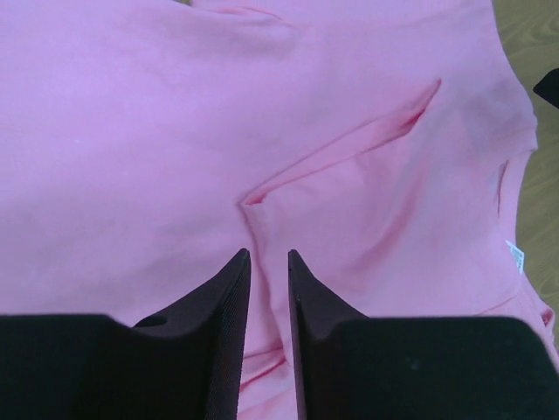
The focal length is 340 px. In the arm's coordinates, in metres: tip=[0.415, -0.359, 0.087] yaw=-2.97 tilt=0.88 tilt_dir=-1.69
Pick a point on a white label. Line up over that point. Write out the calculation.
White label: pixel (517, 253)
Spot straight below the gripper: (237, 240)
Offset right in the picture ≈ 0.239 m
Offset up in the picture ≈ -0.021 m
Picture right, in the arm's axes = (cos(yaw), sin(yaw)) = (cos(-2.97), sin(-2.97)) = (-0.985, -0.171)
Picture up, in the arm's axes = (-sin(yaw), cos(yaw)) = (0.171, -0.985)
Move = offset right × picture right + offset up × picture up = 0.239 × (-0.985, -0.171) + (-0.021) × (0.171, -0.985) = (-0.239, -0.020) m
New position = tip + move = (0.415, -0.359) + (-0.239, -0.020) = (0.176, -0.379) m
Length of the move = √((-0.239)² + (-0.020)²) = 0.240 m
Lined up before moving (within 0.02 m)? 0.240 ≥ 0.02, so no
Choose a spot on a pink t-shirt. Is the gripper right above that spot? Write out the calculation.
Pink t-shirt: pixel (358, 135)
Spot straight below the gripper: (237, 240)
Offset right in the picture ≈ 0.082 m
Offset up in the picture ≈ 0.068 m
Picture right, in the arm's axes = (cos(yaw), sin(yaw)) = (cos(-2.97), sin(-2.97)) = (-0.985, -0.171)
Picture up, in the arm's axes = (-sin(yaw), cos(yaw)) = (0.171, -0.985)
Move = offset right × picture right + offset up × picture up = 0.082 × (-0.985, -0.171) + 0.068 × (0.171, -0.985) = (-0.069, -0.081) m
New position = tip + move = (0.415, -0.359) + (-0.069, -0.081) = (0.346, -0.440) m
Length of the move = √((-0.069)² + (-0.081)²) = 0.106 m
Lined up (within 0.02 m)? 0.106 ≥ 0.02, so no
